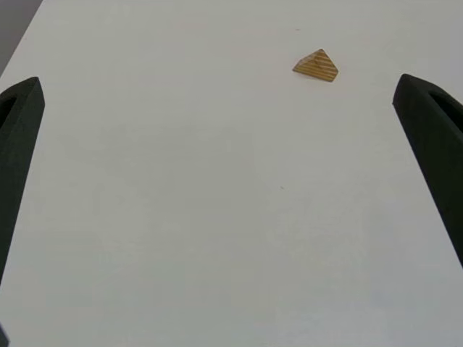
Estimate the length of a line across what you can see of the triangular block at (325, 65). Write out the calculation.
Actual size ≈ 4.0 cm
Opposite edges: (303, 58), (337, 69)
Apparent size = √((337 − 303)² + (69 − 58)²) = 36 px
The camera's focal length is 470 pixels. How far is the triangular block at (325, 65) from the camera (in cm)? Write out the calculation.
Depth = focal length × actual size ÷ apparent size = 470 × 4.0 ÷ 36 = 52.2 cm
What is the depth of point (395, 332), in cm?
31.5
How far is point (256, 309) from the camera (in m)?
0.330
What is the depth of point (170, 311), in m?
0.331
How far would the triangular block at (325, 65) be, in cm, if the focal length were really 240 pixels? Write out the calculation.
Depth = focal length × actual size ÷ apparent size = 240 × 4.0 ÷ 36 = 26.7 cm
